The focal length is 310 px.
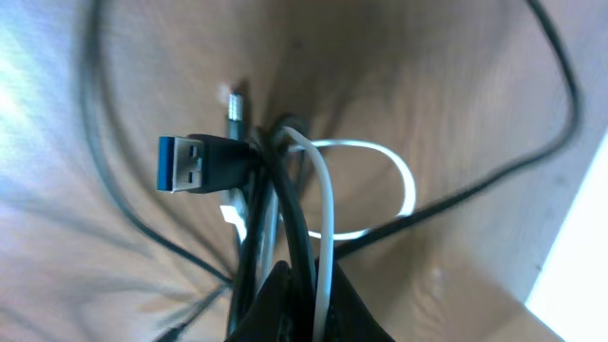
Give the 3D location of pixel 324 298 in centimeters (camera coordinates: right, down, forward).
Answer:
(0.4, 3.0, 7.1)

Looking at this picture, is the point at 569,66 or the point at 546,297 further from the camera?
the point at 546,297

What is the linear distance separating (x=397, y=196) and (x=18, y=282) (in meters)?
0.26

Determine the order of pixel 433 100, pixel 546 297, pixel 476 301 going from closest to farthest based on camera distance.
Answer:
pixel 433 100
pixel 476 301
pixel 546 297

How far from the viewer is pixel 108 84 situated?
134 mm

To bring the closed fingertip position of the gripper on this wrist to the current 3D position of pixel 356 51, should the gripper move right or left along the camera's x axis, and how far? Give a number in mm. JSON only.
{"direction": "right", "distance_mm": 30}

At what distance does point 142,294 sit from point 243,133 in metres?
0.13

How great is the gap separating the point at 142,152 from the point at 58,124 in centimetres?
3.5

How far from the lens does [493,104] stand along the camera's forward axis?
0.26m

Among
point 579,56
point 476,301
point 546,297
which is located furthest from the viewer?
point 546,297

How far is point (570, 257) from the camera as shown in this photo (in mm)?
602

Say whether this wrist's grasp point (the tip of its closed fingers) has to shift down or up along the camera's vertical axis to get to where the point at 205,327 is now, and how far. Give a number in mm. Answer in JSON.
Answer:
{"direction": "down", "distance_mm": 96}

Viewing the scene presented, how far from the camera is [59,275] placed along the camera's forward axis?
6.75 inches

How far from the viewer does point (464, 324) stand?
24.69 inches

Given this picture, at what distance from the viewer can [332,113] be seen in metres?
0.20

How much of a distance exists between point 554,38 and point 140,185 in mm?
330

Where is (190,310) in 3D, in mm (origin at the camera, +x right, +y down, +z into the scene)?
(-89, 107, 235)

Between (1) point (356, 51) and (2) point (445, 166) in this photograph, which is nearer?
(1) point (356, 51)

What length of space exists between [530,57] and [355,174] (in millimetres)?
177

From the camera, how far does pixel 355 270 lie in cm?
31.2

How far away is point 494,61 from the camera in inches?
9.27

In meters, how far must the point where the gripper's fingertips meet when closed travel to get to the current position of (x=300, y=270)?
0.02

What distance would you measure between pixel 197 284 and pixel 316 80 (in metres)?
0.17

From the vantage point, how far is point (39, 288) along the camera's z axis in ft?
0.56

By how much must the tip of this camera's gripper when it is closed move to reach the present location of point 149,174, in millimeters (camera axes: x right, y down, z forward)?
(-83, -32, 68)

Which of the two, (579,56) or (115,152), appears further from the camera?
(579,56)

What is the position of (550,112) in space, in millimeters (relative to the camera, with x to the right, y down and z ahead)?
(254, -61, 318)
